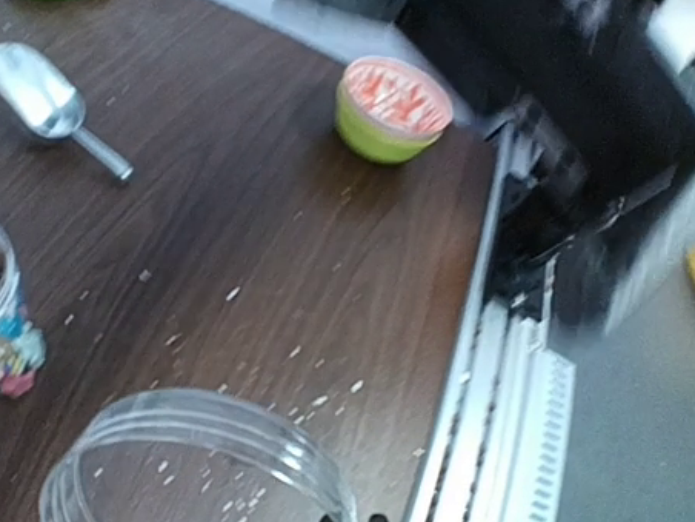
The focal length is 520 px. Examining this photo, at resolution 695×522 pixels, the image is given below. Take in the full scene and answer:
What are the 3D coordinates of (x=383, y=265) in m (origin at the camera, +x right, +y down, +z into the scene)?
(0.032, 0.004, 0.455)

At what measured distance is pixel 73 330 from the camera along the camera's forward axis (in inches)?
12.76

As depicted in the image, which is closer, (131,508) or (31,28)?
(131,508)

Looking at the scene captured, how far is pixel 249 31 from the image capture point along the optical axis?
585mm

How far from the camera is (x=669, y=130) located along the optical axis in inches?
5.15

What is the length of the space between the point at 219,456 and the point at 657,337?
518 millimetres

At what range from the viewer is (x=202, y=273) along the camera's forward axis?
0.387 m

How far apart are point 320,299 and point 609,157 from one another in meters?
0.286

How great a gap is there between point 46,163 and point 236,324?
0.710 ft

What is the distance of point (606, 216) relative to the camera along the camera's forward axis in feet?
0.546

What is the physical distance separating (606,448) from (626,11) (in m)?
0.427

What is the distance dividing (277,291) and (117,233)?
13.5cm

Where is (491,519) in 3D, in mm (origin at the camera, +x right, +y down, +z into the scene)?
(111, 199, 354)

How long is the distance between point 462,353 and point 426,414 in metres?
0.071

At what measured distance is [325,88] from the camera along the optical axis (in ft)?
1.866

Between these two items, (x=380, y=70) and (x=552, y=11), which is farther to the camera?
(x=380, y=70)

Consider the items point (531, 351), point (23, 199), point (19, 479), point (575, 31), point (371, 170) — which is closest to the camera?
point (575, 31)

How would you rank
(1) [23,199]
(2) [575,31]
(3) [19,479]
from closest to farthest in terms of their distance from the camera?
(2) [575,31], (3) [19,479], (1) [23,199]

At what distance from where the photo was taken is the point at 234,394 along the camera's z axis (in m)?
0.345

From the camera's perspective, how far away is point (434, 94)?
52.7 centimetres

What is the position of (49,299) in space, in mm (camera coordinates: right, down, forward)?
(-213, 27, 328)

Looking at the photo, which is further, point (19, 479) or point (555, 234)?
point (555, 234)

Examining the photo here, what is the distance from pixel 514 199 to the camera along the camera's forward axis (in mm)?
568
